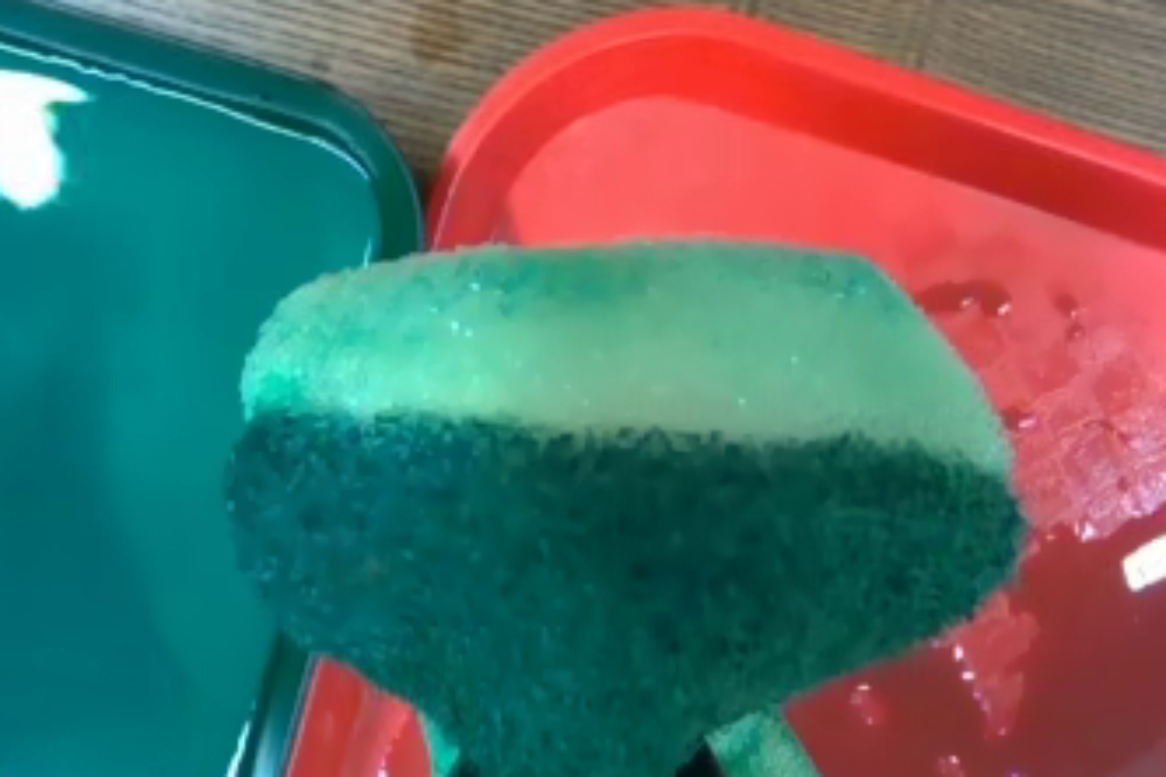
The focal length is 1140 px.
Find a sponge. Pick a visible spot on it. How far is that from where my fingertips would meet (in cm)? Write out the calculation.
Where the fingertips would meet: pixel (585, 765), depth ≈ 9.5 cm
Sponge: pixel (618, 484), depth ≈ 6.7 cm
Ahead = object depth − fingertip depth = 6.7 − 9.5 = -2.8 cm
Right of the fingertips ≈ 0.2 cm
Down from the fingertips ≈ -2.7 cm
Straight-line distance = √(ahead² + right² + down²) = √((-2.8)² + 0.2² + (-2.7)²) = 3.9 cm
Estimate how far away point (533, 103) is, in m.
0.202
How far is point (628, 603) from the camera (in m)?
0.069
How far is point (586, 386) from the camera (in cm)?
6.9
